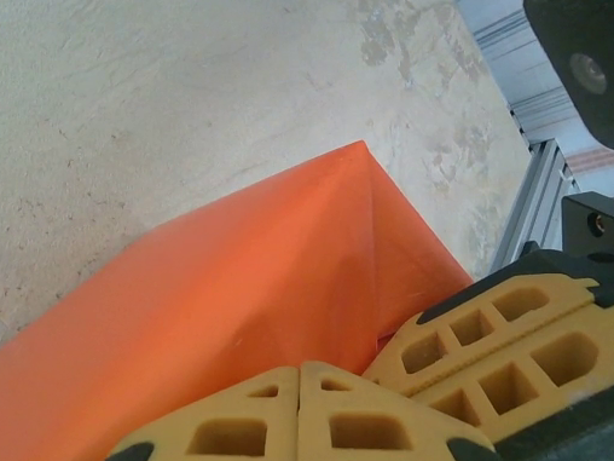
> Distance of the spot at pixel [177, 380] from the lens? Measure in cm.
8.6 cm
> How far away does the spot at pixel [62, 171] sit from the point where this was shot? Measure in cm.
21.9 cm
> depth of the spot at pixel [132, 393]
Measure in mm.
83 mm
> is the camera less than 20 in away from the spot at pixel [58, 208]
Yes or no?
yes
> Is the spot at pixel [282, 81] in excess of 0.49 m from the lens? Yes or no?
no
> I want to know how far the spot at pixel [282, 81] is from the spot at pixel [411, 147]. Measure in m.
0.151 m
